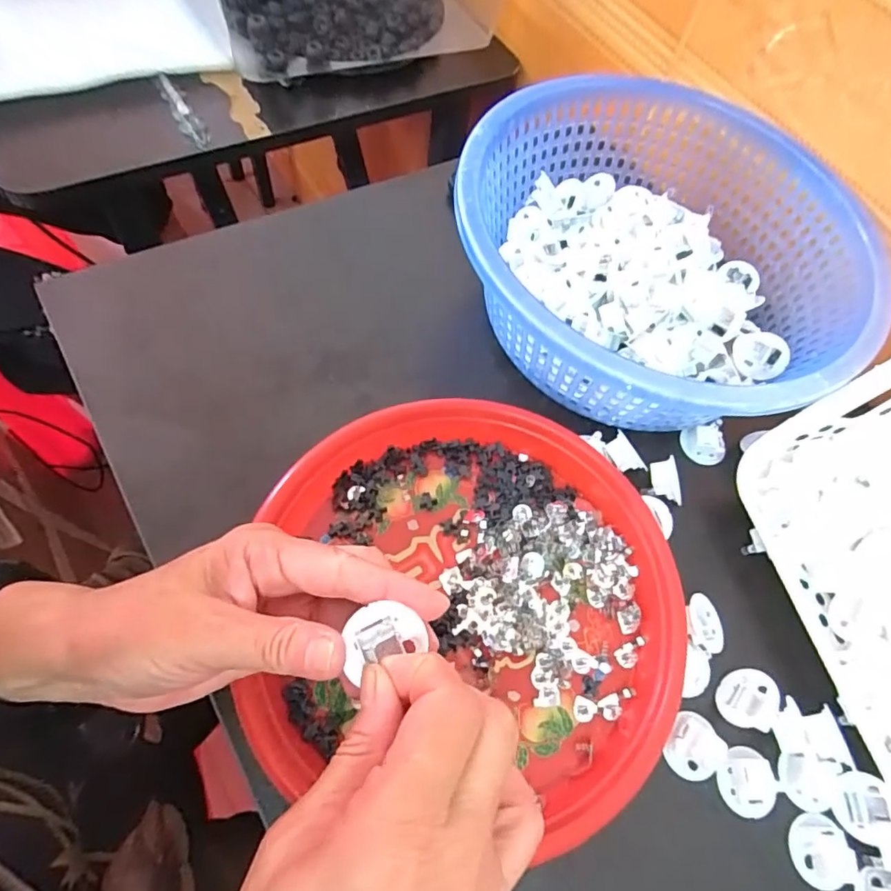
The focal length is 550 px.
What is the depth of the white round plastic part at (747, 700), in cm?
31.5
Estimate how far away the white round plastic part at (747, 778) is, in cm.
29.8
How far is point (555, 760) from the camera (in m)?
0.29
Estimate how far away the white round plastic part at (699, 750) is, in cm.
30.2
